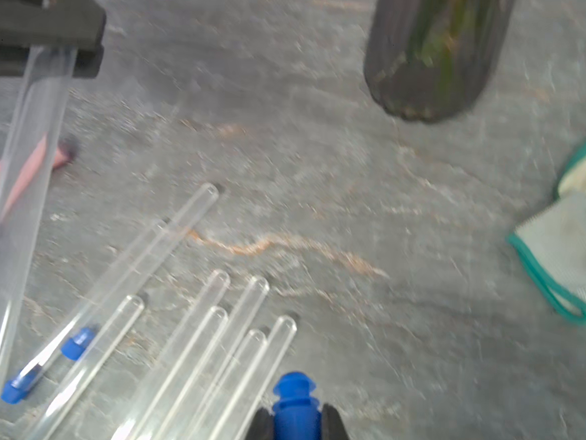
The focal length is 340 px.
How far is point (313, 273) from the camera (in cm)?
25.4
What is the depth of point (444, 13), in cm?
21.5
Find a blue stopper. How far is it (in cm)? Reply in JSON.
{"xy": [297, 421], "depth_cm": 8.6}
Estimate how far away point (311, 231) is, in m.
0.265
